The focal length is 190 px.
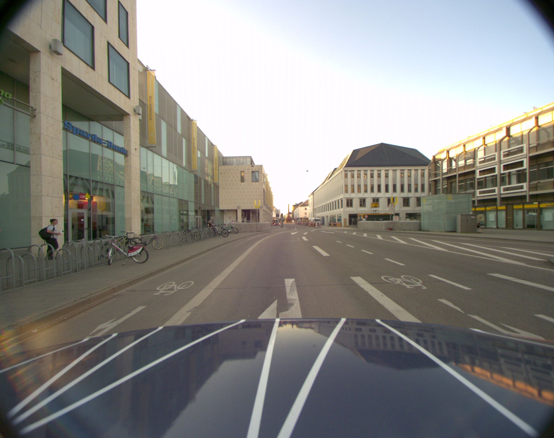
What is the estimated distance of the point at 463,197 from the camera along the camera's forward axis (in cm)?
2027

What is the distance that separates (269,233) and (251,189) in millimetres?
22527

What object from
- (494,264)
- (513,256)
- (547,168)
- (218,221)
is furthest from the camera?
(218,221)

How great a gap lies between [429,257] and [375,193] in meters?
40.1

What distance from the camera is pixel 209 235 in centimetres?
1716

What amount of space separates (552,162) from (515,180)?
11.6ft

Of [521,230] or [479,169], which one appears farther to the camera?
[479,169]

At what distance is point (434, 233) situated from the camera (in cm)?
1991

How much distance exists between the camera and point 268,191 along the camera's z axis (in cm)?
4895

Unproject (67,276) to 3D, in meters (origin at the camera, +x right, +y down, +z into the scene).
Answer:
(-6.11, 1.59, 5.66)

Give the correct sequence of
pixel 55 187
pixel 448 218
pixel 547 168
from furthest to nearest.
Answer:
1. pixel 547 168
2. pixel 448 218
3. pixel 55 187

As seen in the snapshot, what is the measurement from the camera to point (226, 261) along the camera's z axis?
8118 millimetres

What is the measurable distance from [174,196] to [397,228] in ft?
93.4

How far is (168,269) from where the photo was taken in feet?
21.5

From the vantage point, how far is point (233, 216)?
47.0 metres

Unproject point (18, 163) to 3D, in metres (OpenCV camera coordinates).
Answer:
(-13.71, -3.03, 10.29)

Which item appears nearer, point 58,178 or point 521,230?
point 58,178

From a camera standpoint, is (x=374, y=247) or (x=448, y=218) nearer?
(x=374, y=247)

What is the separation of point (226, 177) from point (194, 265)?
127 ft

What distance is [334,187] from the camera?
51.1 m

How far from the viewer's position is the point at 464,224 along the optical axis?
1920 centimetres

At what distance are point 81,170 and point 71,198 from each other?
2194 mm

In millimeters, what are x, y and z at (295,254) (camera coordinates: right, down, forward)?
(792, 1539, 8891)
